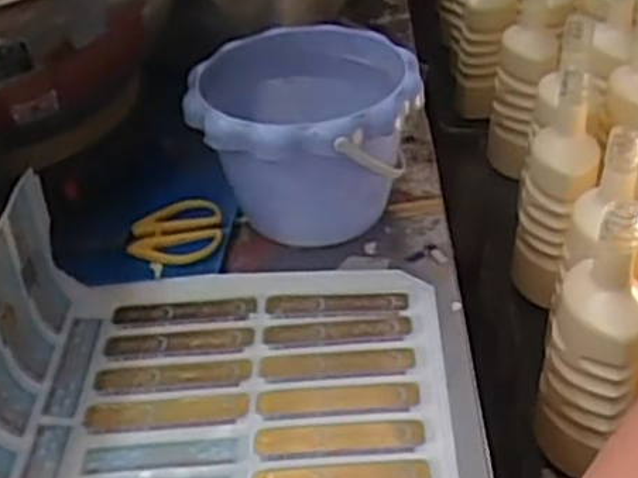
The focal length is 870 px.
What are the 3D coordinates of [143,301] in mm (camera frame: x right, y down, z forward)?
(-117, 42, 595)

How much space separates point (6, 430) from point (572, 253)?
1.621 feet

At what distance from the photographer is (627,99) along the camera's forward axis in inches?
38.92

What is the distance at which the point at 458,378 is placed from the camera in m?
0.524

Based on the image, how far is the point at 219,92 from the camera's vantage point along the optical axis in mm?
680

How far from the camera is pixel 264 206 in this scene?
0.600 m

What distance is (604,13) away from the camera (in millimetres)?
1324

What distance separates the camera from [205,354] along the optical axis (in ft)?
1.814

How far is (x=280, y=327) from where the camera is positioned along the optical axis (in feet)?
1.858

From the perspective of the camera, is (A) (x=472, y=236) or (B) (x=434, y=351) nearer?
(B) (x=434, y=351)

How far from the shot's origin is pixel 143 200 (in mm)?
690

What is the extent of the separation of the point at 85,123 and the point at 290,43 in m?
0.162

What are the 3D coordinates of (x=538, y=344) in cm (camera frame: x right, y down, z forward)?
(24.6, 11.9, 96.3)

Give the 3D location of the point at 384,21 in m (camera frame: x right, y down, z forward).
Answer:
(0.075, -0.247, 0.996)

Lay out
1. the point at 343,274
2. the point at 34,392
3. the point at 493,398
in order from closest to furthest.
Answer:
the point at 34,392
the point at 343,274
the point at 493,398

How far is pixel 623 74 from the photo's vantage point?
102.5 centimetres

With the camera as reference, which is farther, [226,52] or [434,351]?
[226,52]

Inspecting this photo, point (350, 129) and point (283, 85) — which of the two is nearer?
point (350, 129)

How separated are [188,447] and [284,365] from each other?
79 millimetres

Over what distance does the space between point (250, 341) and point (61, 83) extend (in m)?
0.195

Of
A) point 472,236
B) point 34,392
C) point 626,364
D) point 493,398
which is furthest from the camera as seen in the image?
point 472,236

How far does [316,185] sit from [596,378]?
0.289m

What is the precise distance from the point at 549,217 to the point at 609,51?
11.37 inches
